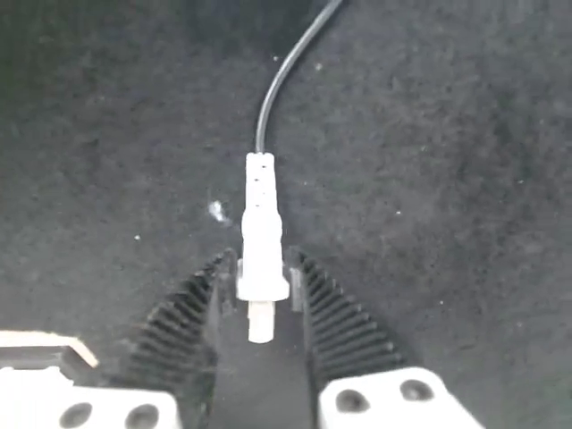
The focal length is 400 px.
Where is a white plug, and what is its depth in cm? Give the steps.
Pixel: (263, 285)
Opposite edges: (263, 153), (263, 342)
Apparent size = 342 − 153 = 189 px
Real size ≈ 5.5 cm
Distance = focal length × real size ÷ apparent size = 400 × 5.5 ÷ 189 = 11.6 cm
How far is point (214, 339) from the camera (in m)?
0.098
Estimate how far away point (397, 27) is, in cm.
10.4
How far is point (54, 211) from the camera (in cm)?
11.9
